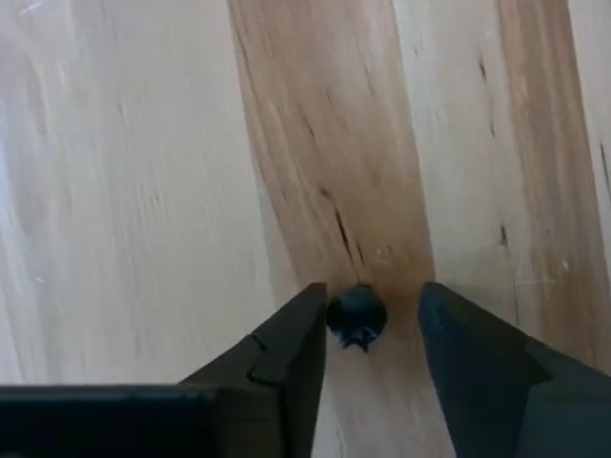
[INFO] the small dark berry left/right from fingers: left by 7 millimetres
